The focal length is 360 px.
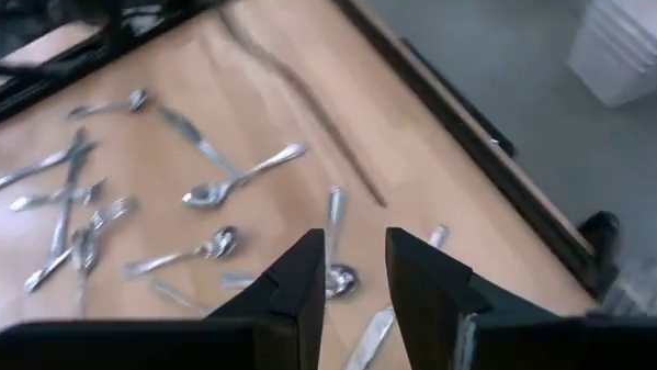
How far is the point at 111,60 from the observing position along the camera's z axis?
2.223 feet

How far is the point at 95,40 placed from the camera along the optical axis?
0.69 meters

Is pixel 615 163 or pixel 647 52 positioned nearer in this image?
pixel 647 52

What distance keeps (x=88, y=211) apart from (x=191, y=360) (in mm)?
607

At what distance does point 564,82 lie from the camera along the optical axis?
56.67 inches

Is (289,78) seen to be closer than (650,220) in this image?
Yes

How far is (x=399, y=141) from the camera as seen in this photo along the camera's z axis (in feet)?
1.57

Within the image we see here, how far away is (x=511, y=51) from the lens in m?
1.56

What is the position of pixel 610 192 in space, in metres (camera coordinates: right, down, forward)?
(0.959, 0.026, 1.227)

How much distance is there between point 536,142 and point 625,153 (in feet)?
0.92

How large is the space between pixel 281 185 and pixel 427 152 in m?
0.20

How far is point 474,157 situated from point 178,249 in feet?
1.31

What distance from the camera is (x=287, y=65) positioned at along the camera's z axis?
22.83 inches

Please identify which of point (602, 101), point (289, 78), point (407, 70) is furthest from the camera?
point (602, 101)

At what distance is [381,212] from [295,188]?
11.9 cm

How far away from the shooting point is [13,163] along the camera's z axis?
1.996 feet

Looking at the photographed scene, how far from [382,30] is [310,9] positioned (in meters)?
0.15

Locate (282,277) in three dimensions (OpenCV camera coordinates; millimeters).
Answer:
(-9, 19, 72)

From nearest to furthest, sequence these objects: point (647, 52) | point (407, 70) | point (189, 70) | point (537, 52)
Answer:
1. point (407, 70)
2. point (189, 70)
3. point (647, 52)
4. point (537, 52)

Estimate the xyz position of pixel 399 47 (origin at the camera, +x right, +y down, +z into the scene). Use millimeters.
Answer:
(106, -204, 535)

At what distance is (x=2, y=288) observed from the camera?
1.645 feet

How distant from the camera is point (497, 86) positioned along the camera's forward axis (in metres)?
1.50

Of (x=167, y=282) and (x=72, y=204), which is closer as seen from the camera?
(x=167, y=282)
